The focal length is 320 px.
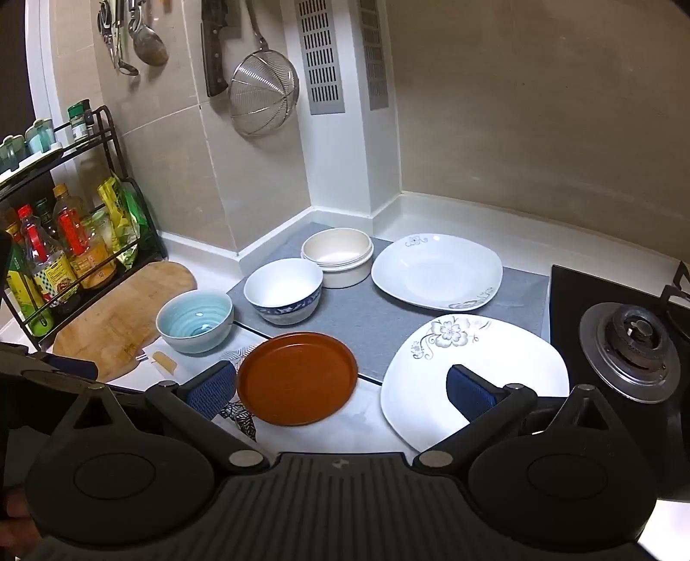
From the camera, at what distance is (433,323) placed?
0.39 m

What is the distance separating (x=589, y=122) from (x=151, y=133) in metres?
0.82

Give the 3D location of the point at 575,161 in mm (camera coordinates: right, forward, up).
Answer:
(436, 459, 242)

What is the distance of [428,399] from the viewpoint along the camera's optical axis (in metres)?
0.32

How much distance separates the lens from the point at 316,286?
0.43 meters

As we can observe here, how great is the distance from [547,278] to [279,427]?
0.46 m

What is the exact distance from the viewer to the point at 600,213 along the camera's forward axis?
477 mm

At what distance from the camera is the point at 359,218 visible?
642 millimetres

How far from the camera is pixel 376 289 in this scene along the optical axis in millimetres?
509

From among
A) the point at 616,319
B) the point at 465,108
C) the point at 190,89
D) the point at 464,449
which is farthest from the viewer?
the point at 465,108

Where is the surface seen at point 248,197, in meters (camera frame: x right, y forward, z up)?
(-0.167, 0.542, 0.163)

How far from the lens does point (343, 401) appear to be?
337 millimetres

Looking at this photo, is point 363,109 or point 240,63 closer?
point 240,63

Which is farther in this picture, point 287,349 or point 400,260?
point 400,260

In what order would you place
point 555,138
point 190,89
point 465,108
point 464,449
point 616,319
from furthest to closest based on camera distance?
point 465,108, point 555,138, point 190,89, point 616,319, point 464,449

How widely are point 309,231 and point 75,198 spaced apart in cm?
53.9

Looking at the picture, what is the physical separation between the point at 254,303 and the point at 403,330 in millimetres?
201

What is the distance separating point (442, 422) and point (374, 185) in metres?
0.46

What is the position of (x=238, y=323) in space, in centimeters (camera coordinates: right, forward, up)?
(-16.3, 48.6, -5.2)

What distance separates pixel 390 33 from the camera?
0.50m

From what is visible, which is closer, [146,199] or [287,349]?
[287,349]

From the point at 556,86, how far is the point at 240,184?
59.8 cm

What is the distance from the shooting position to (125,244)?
0.63 meters
